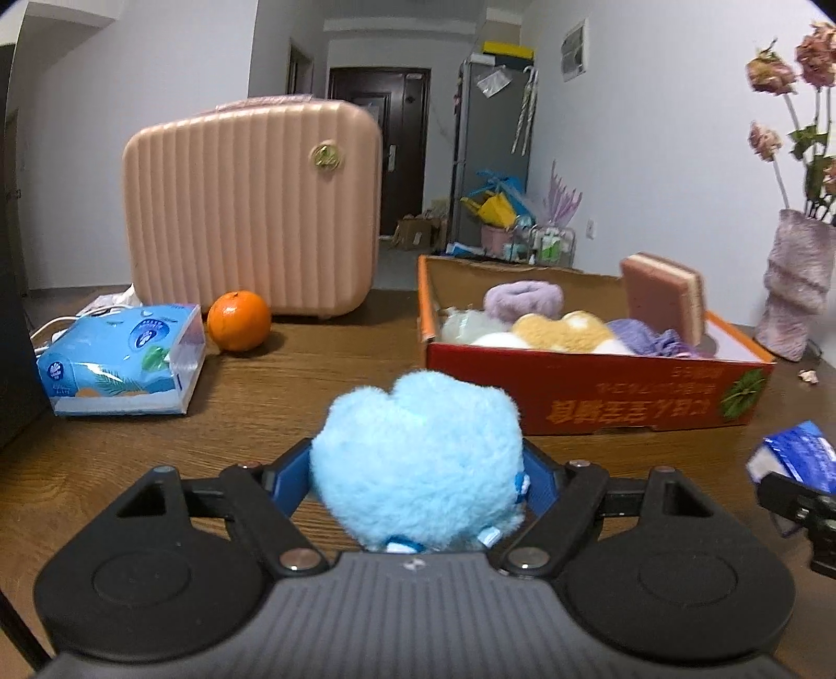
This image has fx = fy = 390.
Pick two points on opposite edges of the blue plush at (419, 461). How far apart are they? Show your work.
Physical size ≈ 6.7 cm
Opposite edges: (310, 466), (523, 457)
Apparent size = sqrt((523 - 310)^2 + (466 - 457)^2) = 213 px
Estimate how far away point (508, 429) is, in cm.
12.1
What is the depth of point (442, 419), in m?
0.117
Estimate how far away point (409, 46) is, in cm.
350.0
